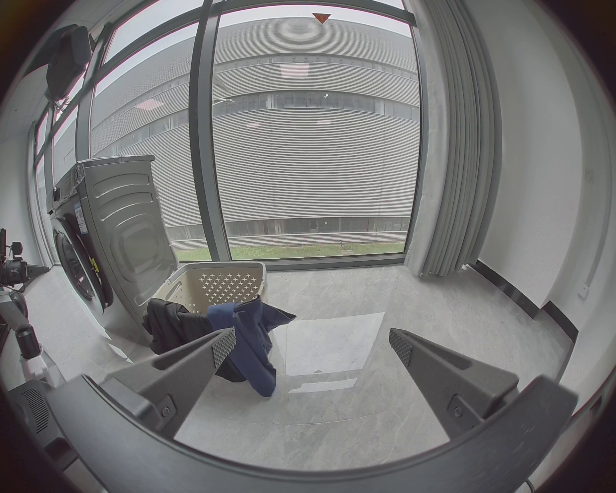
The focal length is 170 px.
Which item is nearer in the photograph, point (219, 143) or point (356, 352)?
point (356, 352)

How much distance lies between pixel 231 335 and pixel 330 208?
3.556 ft

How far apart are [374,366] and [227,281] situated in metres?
0.684

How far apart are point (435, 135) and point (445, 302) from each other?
99.1 cm

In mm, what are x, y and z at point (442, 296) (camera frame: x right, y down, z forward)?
(846, 314, 861)

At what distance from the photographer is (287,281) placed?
3.559 ft

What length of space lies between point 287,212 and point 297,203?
0.091 metres

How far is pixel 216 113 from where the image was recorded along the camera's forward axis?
31.14 inches

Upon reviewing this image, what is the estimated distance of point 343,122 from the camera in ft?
2.900

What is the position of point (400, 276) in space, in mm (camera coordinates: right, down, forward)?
(648, 214, 1083)

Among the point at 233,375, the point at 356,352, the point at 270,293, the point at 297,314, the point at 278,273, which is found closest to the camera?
the point at 233,375

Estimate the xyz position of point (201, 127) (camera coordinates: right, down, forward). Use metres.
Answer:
(-0.608, -0.674, 0.718)

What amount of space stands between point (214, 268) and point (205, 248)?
26.01 inches

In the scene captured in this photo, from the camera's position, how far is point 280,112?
836mm

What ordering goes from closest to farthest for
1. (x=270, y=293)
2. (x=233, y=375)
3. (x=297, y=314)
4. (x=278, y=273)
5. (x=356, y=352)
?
(x=233, y=375)
(x=356, y=352)
(x=297, y=314)
(x=270, y=293)
(x=278, y=273)

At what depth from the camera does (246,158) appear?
94.0 centimetres

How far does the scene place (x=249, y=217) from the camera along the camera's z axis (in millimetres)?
1097

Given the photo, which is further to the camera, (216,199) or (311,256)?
(311,256)

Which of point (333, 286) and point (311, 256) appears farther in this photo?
point (311, 256)

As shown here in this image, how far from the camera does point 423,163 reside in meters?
0.963

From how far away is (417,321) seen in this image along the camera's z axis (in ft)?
2.360

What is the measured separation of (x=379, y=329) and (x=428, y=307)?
0.360 meters

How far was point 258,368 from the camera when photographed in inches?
16.33
